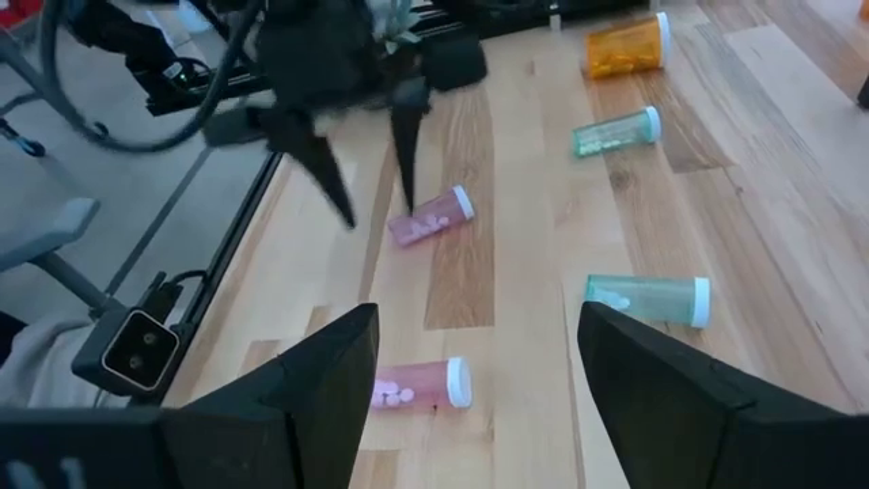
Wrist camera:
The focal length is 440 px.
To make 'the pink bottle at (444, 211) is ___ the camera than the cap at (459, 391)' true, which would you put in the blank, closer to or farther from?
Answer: farther from
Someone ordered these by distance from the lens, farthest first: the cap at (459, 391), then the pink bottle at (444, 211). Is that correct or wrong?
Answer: wrong
